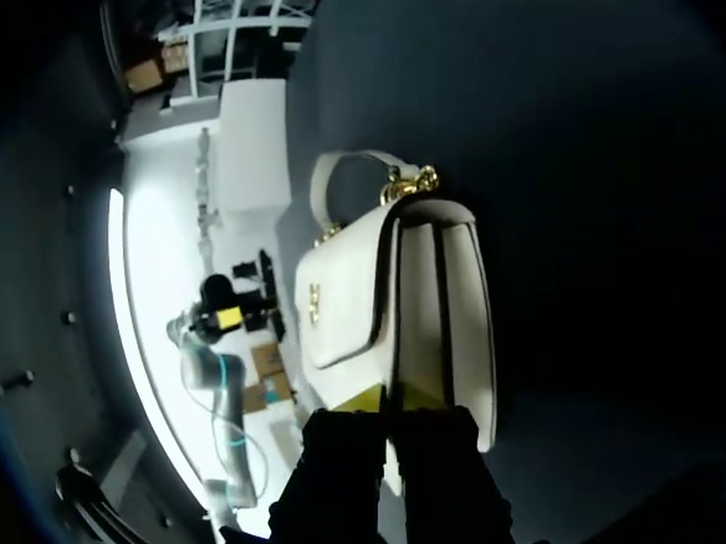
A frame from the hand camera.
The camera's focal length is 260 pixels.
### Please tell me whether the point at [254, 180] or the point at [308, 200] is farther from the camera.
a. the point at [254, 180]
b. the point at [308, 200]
a

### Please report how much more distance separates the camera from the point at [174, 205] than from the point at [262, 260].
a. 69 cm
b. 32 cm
b

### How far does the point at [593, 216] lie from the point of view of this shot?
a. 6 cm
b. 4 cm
a

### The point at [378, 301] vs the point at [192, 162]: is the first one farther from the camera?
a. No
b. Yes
a

